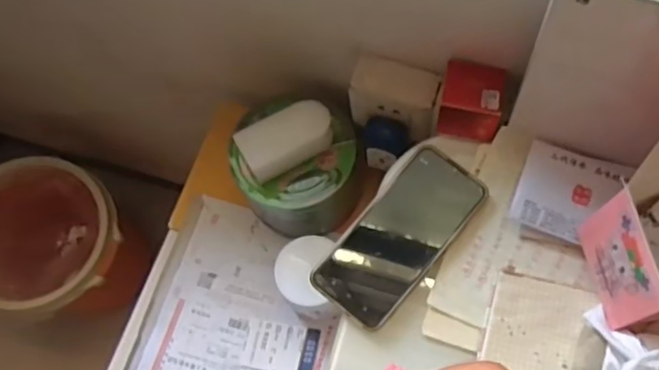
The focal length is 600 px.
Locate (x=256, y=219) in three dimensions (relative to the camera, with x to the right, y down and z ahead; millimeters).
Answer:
(-85, 44, 740)

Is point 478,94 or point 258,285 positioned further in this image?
point 258,285

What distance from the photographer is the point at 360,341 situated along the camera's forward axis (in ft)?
1.642

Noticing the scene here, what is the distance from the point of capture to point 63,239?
1219mm

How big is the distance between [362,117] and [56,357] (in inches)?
41.75

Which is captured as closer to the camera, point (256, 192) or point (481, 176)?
point (481, 176)

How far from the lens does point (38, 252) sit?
111.9cm

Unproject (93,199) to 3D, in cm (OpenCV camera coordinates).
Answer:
(-41.0, 3.0, 112.5)

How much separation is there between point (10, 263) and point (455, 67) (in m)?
0.847

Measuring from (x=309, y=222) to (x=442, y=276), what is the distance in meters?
0.219

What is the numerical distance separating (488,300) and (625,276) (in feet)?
0.382

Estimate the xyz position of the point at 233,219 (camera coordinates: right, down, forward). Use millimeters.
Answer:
(-112, 42, 736)

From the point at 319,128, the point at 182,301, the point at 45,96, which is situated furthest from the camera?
the point at 45,96

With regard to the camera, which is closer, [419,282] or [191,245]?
[419,282]

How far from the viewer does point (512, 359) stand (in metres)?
0.468

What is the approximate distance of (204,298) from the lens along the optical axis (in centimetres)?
70.5

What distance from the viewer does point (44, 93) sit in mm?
1157

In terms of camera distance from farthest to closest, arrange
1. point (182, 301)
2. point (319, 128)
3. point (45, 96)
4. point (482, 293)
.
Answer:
point (45, 96), point (182, 301), point (319, 128), point (482, 293)

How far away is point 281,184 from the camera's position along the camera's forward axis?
2.157 ft

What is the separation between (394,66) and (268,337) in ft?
1.078

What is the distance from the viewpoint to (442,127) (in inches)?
21.58

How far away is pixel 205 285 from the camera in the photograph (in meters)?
0.711

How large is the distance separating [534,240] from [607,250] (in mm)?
75
